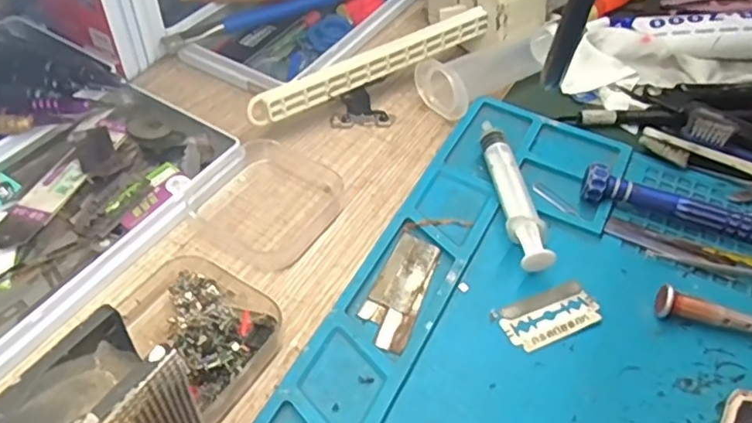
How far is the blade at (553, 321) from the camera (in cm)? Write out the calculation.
Edges: (505, 335), (592, 297)
Actual size ~ 4.0 cm
Apparent size = sqrt((592 - 505)**2 + (335 - 297)**2) = 95 px
Focal length ~ 620 px
Depth = focal length * actual size / apparent size = 620 * 4.0 / 95 = 26.1 cm
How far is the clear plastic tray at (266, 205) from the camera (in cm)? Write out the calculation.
Edges: (310, 158), (222, 250)
Actual size ~ 6.4 cm
Apparent size = sqrt((310 - 222)**2 + (250 - 158)**2) = 127 px
Depth = focal length * actual size / apparent size = 620 * 6.4 / 127 = 31.2 cm
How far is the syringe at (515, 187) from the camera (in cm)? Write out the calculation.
Edges: (482, 123), (545, 269)
Actual size ~ 7.6 cm
Apparent size = sqrt((545 - 482)**2 + (269 - 123)**2) = 159 px
Depth = focal length * actual size / apparent size = 620 * 7.6 / 159 = 29.6 cm
